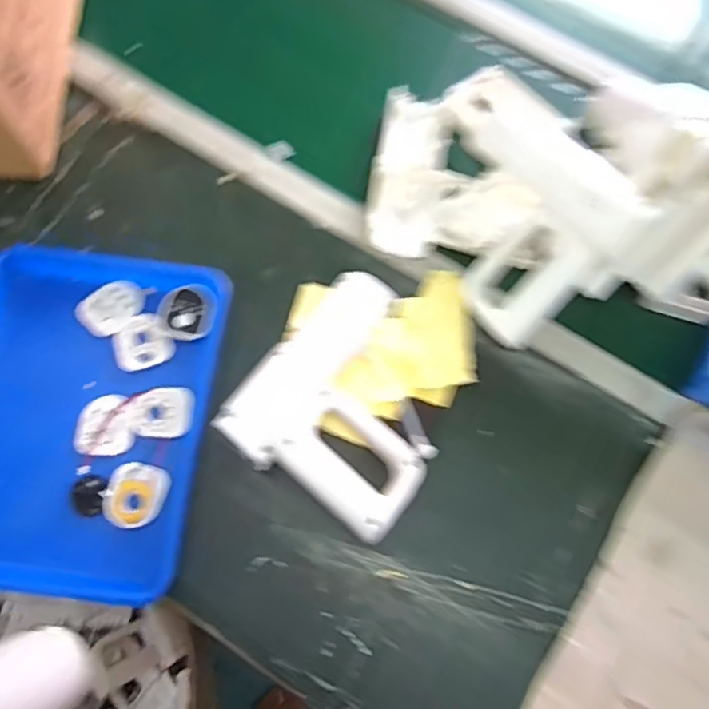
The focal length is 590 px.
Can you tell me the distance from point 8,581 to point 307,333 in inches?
14.17

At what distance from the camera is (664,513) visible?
0.588 m

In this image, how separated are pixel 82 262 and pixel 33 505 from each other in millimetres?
265

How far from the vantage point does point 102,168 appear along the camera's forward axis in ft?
2.321

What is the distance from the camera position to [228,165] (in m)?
0.697

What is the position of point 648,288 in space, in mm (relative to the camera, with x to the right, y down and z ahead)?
(308, -69, 629)

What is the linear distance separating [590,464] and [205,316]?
0.423 m

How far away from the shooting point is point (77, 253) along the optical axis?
0.661m

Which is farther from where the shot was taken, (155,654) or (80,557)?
(155,654)

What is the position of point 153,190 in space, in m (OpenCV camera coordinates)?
(-0.235, -0.190, 0.693)

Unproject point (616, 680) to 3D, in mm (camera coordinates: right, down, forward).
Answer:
(236, 294, 529)

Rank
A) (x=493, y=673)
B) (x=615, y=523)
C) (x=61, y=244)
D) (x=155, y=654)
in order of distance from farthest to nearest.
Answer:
(x=155, y=654) → (x=61, y=244) → (x=615, y=523) → (x=493, y=673)

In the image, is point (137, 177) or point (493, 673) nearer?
point (493, 673)

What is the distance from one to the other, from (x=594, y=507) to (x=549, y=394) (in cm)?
12.0

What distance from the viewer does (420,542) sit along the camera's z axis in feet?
1.909

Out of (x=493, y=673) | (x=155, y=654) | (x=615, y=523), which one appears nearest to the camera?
(x=493, y=673)

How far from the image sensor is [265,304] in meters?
0.663

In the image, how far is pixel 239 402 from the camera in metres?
0.553

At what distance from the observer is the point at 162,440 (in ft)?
1.922

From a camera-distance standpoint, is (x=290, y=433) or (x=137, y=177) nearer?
(x=290, y=433)

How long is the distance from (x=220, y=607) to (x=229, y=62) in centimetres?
90.2

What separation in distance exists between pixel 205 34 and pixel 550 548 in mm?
961

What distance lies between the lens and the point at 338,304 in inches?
24.04
